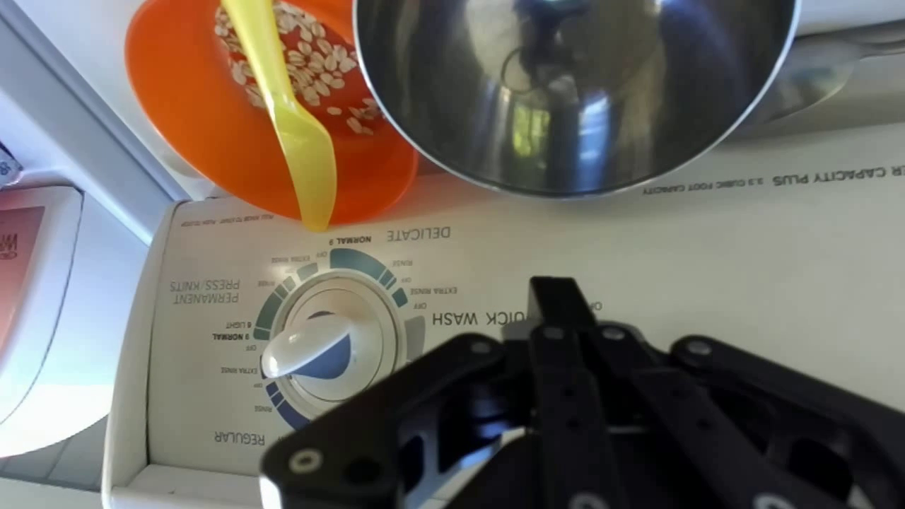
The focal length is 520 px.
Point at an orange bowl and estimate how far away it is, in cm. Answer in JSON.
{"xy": [190, 135], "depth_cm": 23.7}
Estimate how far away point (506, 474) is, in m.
0.085
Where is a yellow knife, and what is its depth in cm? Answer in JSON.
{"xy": [304, 155], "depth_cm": 21.6}
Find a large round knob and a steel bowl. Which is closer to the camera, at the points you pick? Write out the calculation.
Large round knob: at (311, 346), depth ≈ 21.7 cm
Steel bowl: at (587, 106), depth ≈ 17.9 cm
Comparison: 17.9 < 21.7
Closer: steel bowl
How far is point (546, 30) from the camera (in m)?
0.178
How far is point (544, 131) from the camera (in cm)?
18.6
